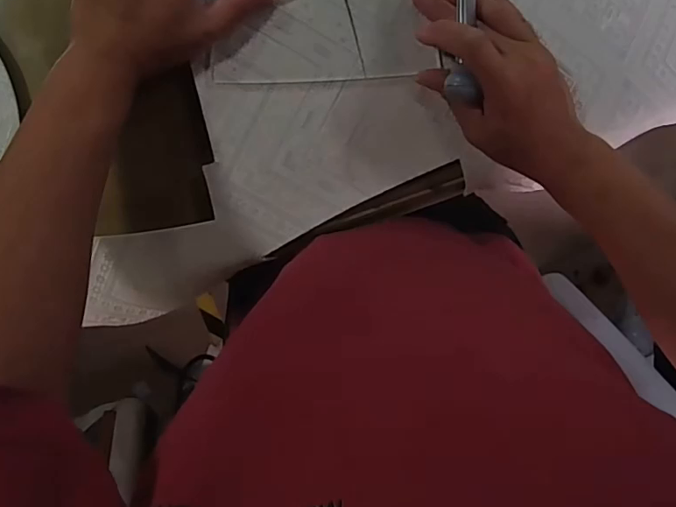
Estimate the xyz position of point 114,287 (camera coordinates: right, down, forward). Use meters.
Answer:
(-0.174, 0.029, 0.396)

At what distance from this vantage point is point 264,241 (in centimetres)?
39.1

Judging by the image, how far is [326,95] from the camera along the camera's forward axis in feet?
1.202

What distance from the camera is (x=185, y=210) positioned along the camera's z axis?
0.384m

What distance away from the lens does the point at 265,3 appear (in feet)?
1.091

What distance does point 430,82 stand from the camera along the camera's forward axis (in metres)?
0.364

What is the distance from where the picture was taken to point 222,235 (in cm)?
38.9

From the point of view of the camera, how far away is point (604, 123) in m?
0.389

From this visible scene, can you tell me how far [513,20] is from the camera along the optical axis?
1.066 ft

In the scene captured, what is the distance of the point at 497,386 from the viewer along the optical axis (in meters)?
0.235
